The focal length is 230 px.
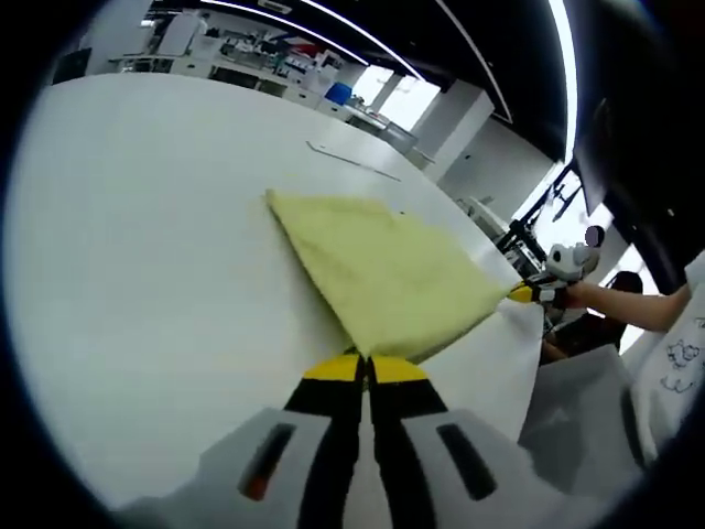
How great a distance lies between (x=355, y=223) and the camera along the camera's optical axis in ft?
0.902

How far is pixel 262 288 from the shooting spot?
0.150 m

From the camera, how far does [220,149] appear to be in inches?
9.62

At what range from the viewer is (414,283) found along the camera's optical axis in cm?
23.7

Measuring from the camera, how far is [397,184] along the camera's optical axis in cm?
55.6

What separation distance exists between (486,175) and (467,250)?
481.7cm

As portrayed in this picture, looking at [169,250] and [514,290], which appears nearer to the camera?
[169,250]

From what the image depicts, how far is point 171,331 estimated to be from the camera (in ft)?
0.298

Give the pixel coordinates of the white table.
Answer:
(154, 276)

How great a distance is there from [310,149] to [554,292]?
1.806ft

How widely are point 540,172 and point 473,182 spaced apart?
62.79 inches

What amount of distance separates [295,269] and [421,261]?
165mm

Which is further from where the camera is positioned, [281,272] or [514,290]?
[514,290]

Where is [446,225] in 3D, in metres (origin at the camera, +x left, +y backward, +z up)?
(-0.206, -0.540, 0.085)

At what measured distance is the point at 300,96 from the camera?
178.3 centimetres

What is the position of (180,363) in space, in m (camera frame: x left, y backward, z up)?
(0.093, -0.083, -0.053)

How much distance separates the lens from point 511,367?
0.251 meters

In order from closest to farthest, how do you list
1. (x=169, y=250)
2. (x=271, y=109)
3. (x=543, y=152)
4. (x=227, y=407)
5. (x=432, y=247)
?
(x=227, y=407) < (x=169, y=250) < (x=432, y=247) < (x=271, y=109) < (x=543, y=152)

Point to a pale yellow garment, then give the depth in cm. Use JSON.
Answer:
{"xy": [380, 270], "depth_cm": 22.1}
